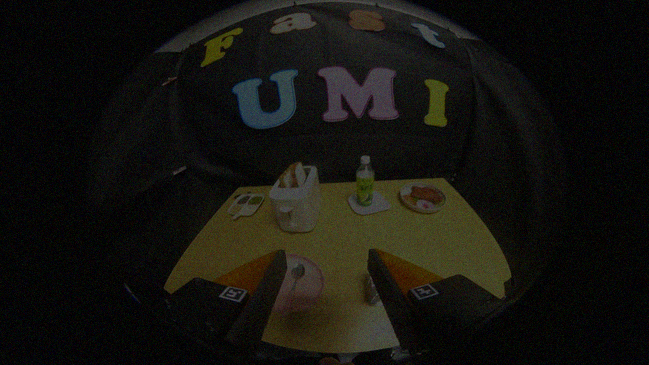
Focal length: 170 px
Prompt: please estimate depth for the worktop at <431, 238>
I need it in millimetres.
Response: 417 millimetres

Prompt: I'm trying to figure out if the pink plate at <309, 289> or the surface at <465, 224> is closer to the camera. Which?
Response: the pink plate at <309, 289>

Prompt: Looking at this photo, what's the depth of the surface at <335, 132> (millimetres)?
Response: 697 millimetres

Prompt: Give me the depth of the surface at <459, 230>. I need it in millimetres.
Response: 410 millimetres

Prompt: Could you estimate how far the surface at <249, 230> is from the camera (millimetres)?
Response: 547 millimetres

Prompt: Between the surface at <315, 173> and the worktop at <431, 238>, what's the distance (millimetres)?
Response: 458 millimetres

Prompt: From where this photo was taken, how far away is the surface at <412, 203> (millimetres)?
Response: 568 millimetres

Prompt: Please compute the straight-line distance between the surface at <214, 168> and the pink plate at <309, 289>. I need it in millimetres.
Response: 917 millimetres

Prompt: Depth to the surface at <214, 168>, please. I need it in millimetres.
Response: 826 millimetres

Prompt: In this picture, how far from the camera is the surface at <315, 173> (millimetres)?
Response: 578 millimetres

